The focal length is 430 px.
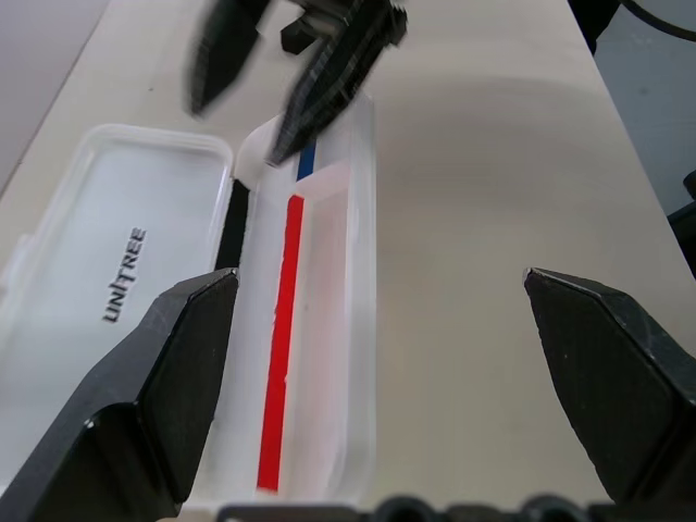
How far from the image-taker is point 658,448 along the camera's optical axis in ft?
0.203

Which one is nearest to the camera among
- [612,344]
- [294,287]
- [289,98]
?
[612,344]

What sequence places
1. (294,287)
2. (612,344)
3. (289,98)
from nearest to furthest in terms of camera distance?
(612,344) < (289,98) < (294,287)

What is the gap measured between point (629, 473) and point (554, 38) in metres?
0.362

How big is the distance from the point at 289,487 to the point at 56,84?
30.7 cm

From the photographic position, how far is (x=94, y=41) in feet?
1.059

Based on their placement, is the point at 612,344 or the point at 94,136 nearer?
the point at 612,344

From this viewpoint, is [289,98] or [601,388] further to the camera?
[289,98]

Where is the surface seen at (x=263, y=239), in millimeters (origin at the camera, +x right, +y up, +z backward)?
(-43, 12, -224)

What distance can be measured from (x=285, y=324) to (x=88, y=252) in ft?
0.375

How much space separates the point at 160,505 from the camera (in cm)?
6.8

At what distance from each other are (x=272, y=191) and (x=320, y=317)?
0.078 meters

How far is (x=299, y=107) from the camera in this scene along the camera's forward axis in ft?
0.493

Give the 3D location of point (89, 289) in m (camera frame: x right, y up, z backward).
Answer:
(-0.129, -0.013, -0.214)

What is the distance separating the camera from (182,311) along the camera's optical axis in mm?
73

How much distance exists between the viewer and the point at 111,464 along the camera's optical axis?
5.8cm

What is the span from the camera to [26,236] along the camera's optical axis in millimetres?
229

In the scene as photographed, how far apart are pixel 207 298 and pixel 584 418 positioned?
0.075m

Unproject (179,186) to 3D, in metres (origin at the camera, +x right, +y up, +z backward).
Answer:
(-0.096, 0.044, -0.247)

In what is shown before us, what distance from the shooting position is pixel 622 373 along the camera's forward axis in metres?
0.069

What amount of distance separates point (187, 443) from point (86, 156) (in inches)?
9.79

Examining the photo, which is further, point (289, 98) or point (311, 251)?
point (311, 251)

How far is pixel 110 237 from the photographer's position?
229 millimetres
